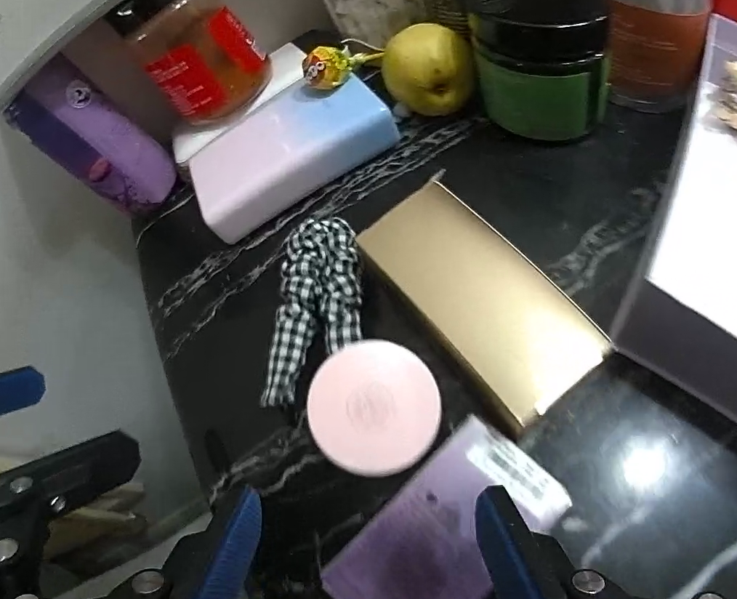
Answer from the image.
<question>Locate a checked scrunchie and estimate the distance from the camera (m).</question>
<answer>(316, 292), 0.207m</answer>
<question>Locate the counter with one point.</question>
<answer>(669, 459)</answer>
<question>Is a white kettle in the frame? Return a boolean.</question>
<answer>False</answer>
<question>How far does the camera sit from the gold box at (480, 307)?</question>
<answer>Approximately 0.164m.</answer>
